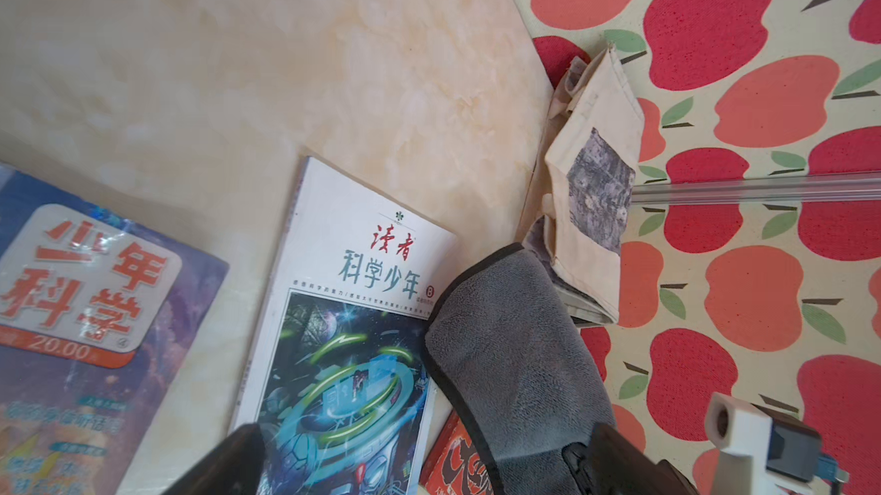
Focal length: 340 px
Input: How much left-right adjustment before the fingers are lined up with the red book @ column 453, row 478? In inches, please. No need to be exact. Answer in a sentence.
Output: With respect to the gripper tips, the lateral displacement of the red book @ column 453, row 478 is 1 in to the right.
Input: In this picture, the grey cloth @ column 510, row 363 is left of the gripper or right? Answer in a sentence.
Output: To line up with the grey cloth @ column 510, row 363, the gripper must shift right.
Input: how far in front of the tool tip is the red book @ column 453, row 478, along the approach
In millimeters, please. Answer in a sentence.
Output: Measured along the approach axis, the fingertips are short of the red book @ column 453, row 478 by 149 mm.
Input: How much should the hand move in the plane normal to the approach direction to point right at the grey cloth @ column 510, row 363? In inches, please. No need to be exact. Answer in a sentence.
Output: The sideways and vertical offset from the gripper's axis to the grey cloth @ column 510, row 363 is 2 in to the right and 4 in down.
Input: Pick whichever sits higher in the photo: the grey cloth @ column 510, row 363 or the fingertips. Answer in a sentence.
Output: In the photo, the grey cloth @ column 510, row 363 appears higher than the fingertips.
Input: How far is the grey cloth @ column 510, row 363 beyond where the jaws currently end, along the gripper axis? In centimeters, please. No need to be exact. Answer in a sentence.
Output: Moving straight along its axis, the tool tip reaches the level of the grey cloth @ column 510, row 363 after 13 cm.
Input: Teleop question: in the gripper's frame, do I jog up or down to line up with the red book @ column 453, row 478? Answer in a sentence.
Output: To aim directly at the red book @ column 453, row 478, the end effector must shift, in its own frame, down.
